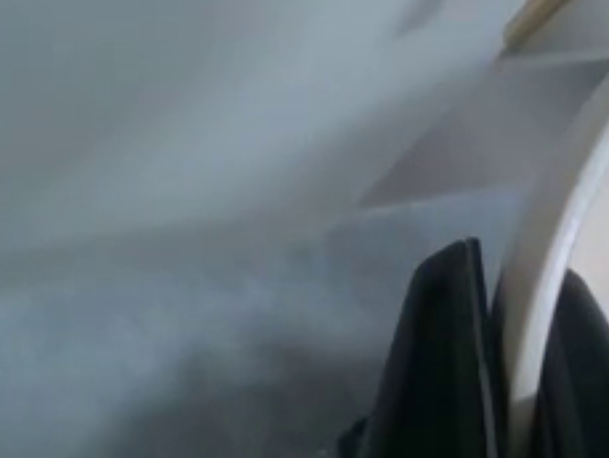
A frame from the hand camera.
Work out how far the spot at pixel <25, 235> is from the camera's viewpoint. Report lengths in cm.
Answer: 52.7
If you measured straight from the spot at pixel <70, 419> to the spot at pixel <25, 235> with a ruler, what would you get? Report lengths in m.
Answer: 0.276
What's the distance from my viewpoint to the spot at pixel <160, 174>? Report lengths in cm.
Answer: 46.1
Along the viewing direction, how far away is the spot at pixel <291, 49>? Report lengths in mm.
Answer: 334
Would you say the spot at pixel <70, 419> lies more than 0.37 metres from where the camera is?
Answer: Yep
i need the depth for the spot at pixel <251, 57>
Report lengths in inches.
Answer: 13.1
